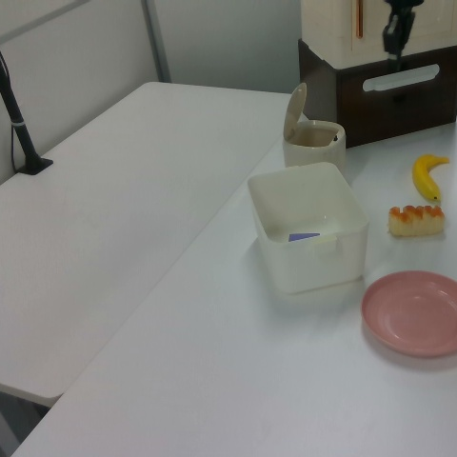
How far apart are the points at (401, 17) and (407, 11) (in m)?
0.041
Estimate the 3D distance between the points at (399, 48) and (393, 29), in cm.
5.4
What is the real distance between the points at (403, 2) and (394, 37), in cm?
5.9
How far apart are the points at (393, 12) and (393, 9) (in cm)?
0.5
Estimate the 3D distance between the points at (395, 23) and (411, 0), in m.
0.045
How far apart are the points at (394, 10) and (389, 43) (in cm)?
5.5
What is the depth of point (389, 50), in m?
1.070
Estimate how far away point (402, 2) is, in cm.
100.9
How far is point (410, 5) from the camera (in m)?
1.012
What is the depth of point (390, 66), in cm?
110.6
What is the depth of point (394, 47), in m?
1.050
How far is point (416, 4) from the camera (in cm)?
101.5
